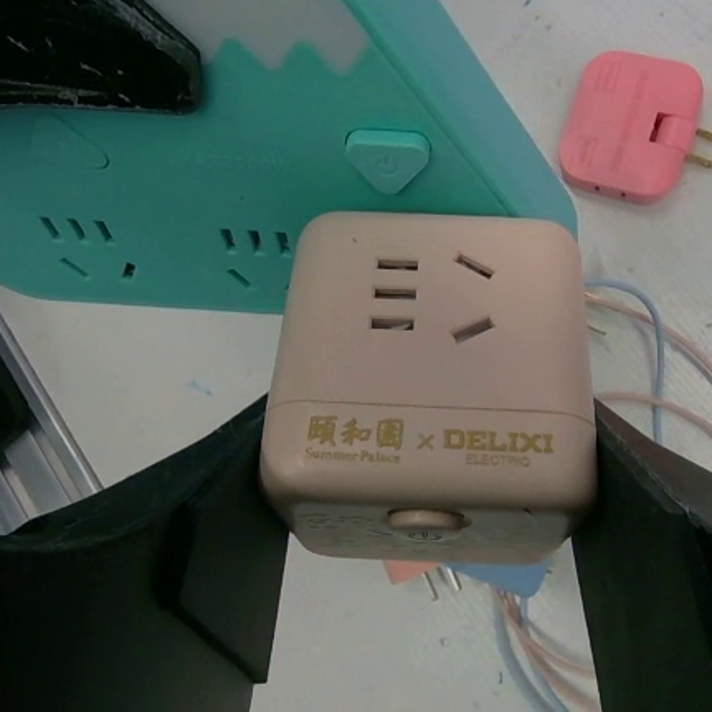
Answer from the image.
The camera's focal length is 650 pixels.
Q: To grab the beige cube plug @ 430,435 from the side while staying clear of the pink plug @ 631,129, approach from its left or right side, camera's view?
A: left
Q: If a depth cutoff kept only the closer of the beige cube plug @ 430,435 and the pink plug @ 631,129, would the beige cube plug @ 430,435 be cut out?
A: no
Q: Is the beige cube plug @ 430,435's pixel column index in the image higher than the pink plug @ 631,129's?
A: no
